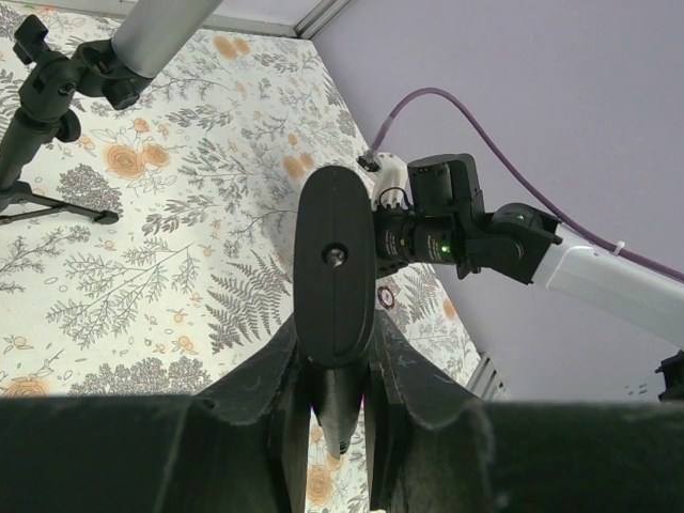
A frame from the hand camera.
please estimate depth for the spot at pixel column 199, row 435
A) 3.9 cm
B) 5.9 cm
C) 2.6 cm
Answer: A) 3.9 cm
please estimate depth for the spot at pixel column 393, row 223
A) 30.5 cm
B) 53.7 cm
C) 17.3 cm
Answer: B) 53.7 cm
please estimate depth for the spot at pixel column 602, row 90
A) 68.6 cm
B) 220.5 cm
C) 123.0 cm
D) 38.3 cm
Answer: A) 68.6 cm
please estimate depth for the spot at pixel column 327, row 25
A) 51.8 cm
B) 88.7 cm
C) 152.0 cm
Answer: B) 88.7 cm
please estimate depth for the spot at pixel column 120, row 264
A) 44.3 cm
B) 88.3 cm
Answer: A) 44.3 cm
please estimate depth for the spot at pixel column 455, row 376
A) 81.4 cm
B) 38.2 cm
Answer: A) 81.4 cm
